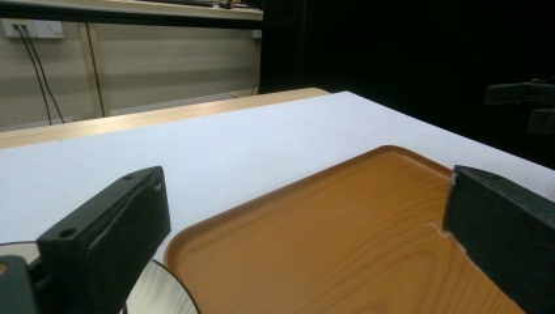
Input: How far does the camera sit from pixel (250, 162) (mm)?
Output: 362 millimeters
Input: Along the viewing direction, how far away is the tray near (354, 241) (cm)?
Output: 26.2 centimeters
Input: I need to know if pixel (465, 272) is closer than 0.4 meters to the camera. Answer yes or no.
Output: yes
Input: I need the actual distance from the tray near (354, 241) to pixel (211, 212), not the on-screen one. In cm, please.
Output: 13.8 centimeters
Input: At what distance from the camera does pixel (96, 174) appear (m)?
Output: 0.299 meters
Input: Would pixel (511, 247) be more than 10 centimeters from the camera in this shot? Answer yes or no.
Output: no
